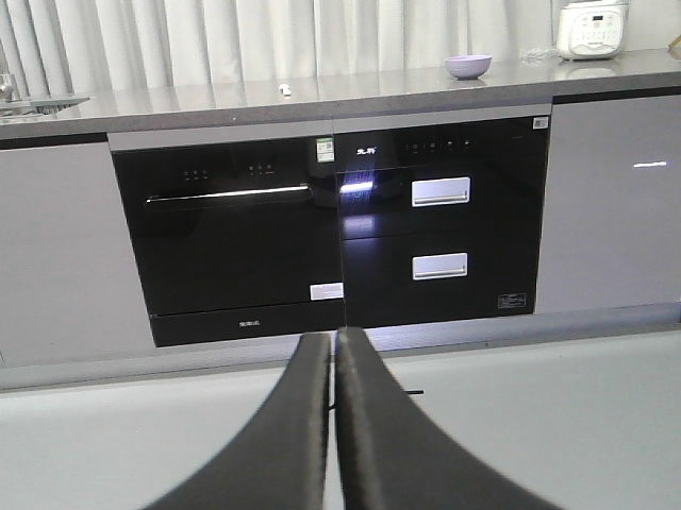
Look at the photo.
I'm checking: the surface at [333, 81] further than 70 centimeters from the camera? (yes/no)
yes
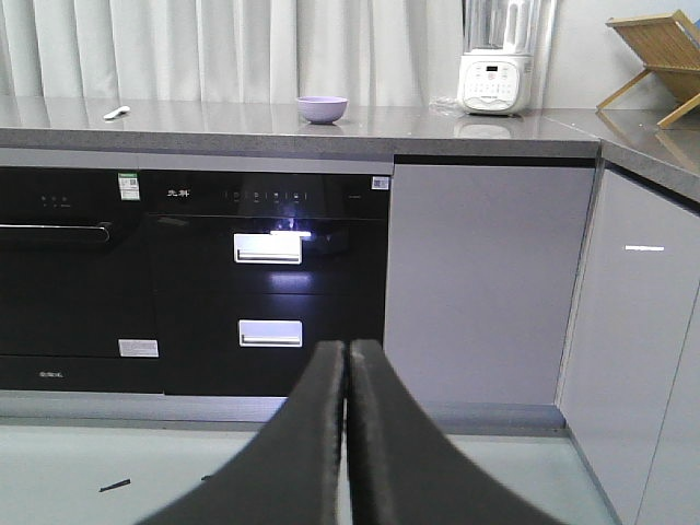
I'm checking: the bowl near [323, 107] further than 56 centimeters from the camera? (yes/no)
yes
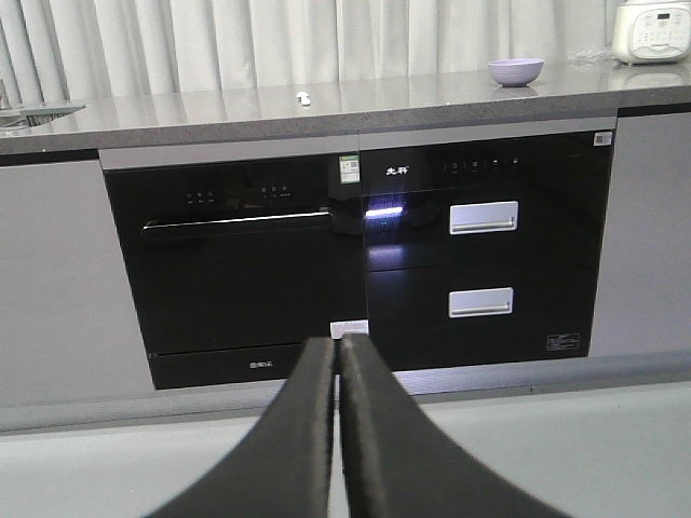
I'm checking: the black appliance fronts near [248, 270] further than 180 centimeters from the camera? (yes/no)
no
